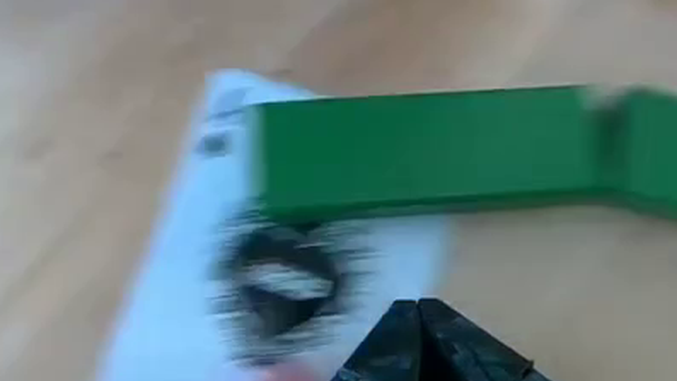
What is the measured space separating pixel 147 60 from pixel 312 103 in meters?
0.043

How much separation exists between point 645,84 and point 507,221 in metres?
0.050

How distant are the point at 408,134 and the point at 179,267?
0.059 meters

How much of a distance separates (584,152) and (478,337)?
0.183 feet

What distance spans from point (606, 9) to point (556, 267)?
0.219 feet

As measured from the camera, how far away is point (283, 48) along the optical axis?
0.448 ft

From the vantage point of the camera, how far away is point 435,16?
138 millimetres

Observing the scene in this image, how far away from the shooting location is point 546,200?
0.398 feet

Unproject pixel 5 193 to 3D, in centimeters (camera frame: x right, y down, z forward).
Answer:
(-7.6, 0.1, 13.0)

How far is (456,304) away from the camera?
0.124 m

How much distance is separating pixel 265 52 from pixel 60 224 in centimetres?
6.2

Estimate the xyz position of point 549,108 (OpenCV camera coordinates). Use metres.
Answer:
(0.047, -0.018, 0.120)

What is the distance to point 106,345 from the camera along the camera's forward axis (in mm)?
123

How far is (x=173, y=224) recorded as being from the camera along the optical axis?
0.128m

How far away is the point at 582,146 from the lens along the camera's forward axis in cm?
11.8

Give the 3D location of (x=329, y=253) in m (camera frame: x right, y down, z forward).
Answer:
(-0.002, 0.015, 0.127)

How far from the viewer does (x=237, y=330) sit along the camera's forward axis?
0.405 feet

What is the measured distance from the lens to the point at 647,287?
124mm
